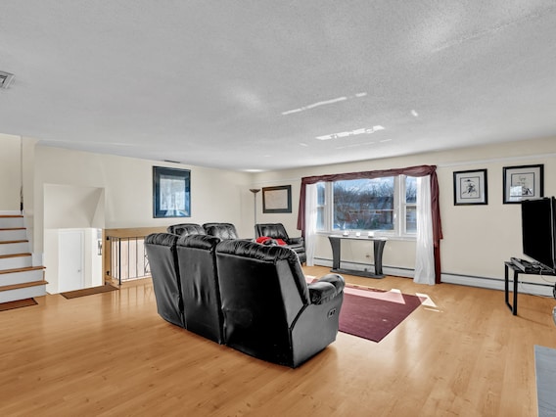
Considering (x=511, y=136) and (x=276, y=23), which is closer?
(x=276, y=23)

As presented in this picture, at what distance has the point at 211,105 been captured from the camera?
125 inches

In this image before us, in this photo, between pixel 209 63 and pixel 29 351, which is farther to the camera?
pixel 29 351

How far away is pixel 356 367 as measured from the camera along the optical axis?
2646 mm

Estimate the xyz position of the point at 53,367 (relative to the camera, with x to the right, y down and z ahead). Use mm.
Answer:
(-1948, 1380, 2696)

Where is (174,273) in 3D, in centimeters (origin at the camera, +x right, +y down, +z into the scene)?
(-115, 72, 344)

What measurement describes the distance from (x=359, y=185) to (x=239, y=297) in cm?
475

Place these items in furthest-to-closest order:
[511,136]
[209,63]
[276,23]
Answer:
[511,136] → [209,63] → [276,23]

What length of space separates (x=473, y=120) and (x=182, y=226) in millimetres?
5106

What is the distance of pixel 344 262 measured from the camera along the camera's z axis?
22.5ft

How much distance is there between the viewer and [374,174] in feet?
20.7

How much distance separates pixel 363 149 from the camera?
532 cm

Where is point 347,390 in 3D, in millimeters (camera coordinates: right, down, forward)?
(526, 1362, 2302)

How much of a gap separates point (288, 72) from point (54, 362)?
10.6 feet

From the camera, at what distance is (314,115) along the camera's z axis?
3473 millimetres

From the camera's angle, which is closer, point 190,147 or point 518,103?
point 518,103

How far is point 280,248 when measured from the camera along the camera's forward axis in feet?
8.23

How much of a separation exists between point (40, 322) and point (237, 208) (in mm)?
5248

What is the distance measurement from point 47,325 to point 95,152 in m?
3.21

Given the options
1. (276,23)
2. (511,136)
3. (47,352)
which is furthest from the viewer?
(511,136)

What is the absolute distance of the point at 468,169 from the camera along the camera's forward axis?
5.27 m

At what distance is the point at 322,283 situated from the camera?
2909mm

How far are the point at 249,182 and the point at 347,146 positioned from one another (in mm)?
4214
